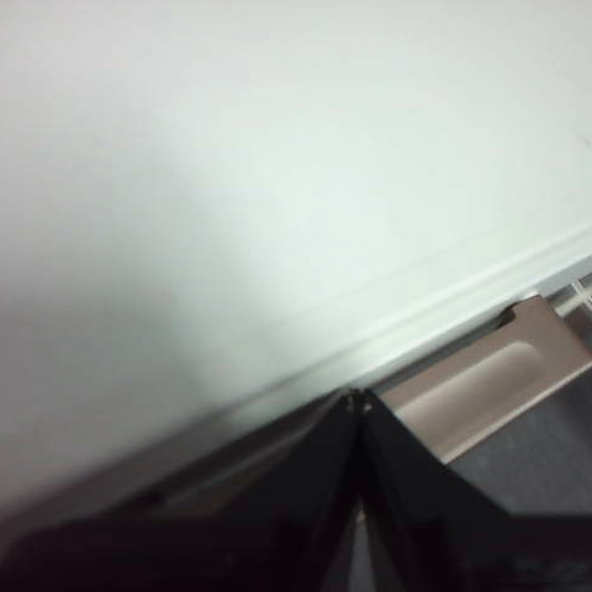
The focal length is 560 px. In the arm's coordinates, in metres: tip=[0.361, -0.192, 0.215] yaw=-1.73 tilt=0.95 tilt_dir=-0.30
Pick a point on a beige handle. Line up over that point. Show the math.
Beige handle: at (497, 382)
Going straight down, the gripper lands at: (359, 436)
Error right in the image: about 0.040 m
Error up in the image: about 0.022 m
Image right, in the arm's axes = (cos(yaw), sin(yaw)) = (cos(-1.73), sin(-1.73)) = (-0.159, -0.987)
Image up, in the arm's axes = (-sin(yaw), cos(yaw)) = (0.987, -0.159)
Move = error right * image right + error up * image up = 0.040 * (-0.159, -0.987) + 0.022 * (0.987, -0.159) = (0.015, -0.043) m
Goal = tip + move = (0.361, -0.192) + (0.015, -0.043) = (0.376, -0.235) m
Distance to move = sqrt(0.015^2 + (-0.043)^2) = 0.046 m
Lined up already (within 0.02 m)? 0.046 >= 0.02, so no
